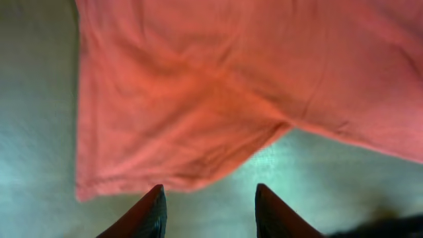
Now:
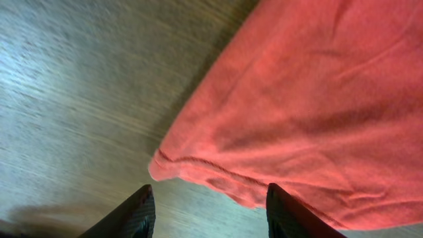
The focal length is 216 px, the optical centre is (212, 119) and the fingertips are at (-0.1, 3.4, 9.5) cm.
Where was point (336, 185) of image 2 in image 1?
[194, 156]
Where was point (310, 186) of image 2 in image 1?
[181, 164]
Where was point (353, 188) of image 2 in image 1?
[205, 154]
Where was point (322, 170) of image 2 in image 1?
[180, 152]
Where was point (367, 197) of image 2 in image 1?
[216, 155]
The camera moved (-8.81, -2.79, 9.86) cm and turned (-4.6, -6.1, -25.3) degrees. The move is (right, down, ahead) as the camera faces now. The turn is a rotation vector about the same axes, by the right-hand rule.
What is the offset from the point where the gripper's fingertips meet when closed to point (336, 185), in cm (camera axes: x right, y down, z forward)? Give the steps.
In image 1: (194, 156)
Lens distortion: small
Without the rotation = (194, 156) rotated by (4.6, 6.1, 25.3) degrees = (206, 133)
Disparity in x = 206 − 336 = -130 px
Pixels from centre = 206 − 212 = -6 px
Depth = (focal length × move right − pixels from centre × move ahead) / disparity = (216 × (-8.81) − (-6) × 9.86) / (-130) = (-1902.96 − (-59.16)) / (-130) = -1843.8 / (-130) = 14.2 cm
Right of the camera ≈ 8.3 cm
Down from the camera ≈ 4.4 cm
From the fingertips = (right, down, depth) − fingertips = (8.3, 4.4, 14.2) − (-0.1, 3.4, 9.5) = (8.4, 1.0, 4.7) cm
Between the fingers? no
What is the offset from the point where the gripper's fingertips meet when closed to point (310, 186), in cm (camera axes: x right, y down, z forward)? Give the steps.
In image 1: (181, 164)
Lens distortion: small
Without the rotation = (181, 164) rotated by (4.6, 6.1, 25.3) degrees = (192, 134)
Disparity in x = 192 − 310 = -118 px
Pixels from centre = 192 − 212 = -20 px
Depth = (focal length × move right − pixels from centre × move ahead) / disparity = (216 × (-8.81) − (-20) × 9.86) / (-118) = (-1902.96 − (-197.2)) / (-118) = -1705.76 / (-118) = 14.5 cm
Right of the camera = (x − centre x) × depth / focal length = (310 − 212) × 14.5 / 216 = 6.6 cm
Down from the camera = (y − centre y) × depth / focal length = (186 − 119) × 14.5 / 216 = 4.5 cm
From the fingertips = (right, down, depth) − fingertips = (6.6, 4.5, 14.5) − (-0.1, 3.4, 9.5) = (6.7, 1.1, 5.0) cm
Between the fingers? no
